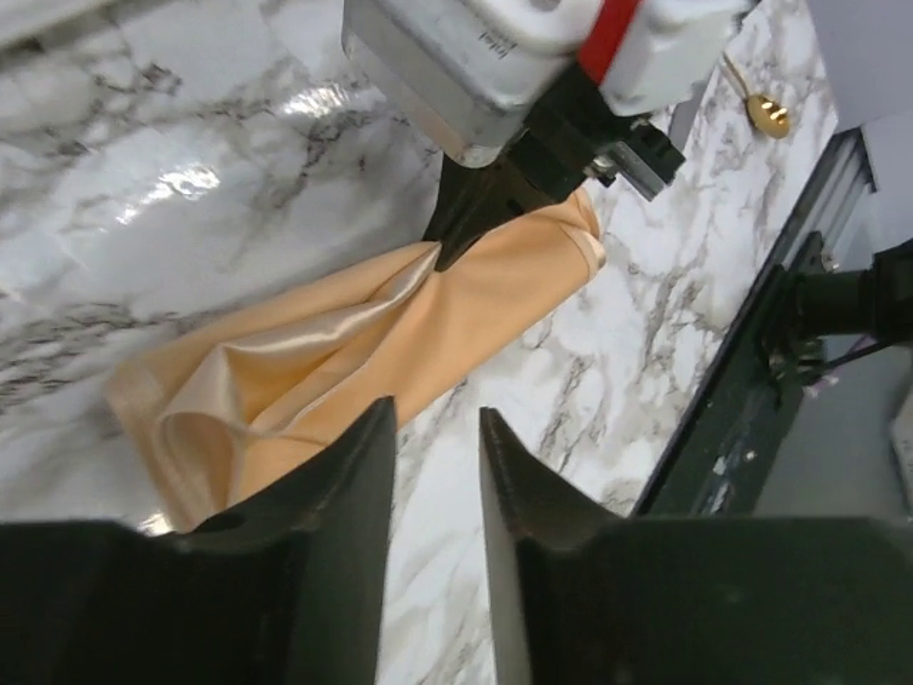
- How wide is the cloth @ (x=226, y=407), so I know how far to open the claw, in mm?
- about 71 mm
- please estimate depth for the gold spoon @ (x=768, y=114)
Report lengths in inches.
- about 20.4 in
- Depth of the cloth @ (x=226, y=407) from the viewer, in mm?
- about 176 mm
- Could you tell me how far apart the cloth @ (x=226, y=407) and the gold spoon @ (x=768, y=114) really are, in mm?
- about 552 mm
